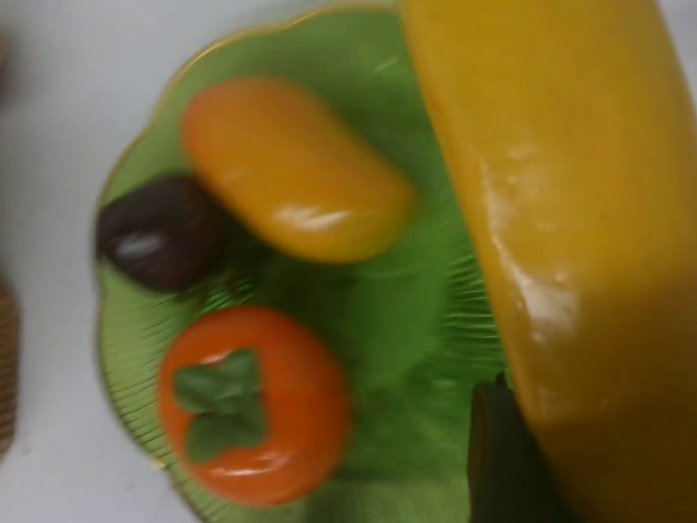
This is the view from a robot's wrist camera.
depth check: point (176, 46) vs point (194, 261), which is farther Point (176, 46)
What's the depth of the plate at pixel (394, 349) in this frame? About 31.0cm
What distance is point (401, 362) from the camera at? About 30.7cm
What distance is point (327, 237) from the camera at? About 28.3cm
If you stretched a string from point (120, 200) straight to the plate at pixel (394, 349), how long would it be? About 14.7cm
If I'm looking through this camera, how far away is point (120, 200)? About 31.0cm
How far away from the viewer does point (334, 147) sit? About 29.0cm
Give the depth of point (360, 447) relative to the camera. About 30.4cm
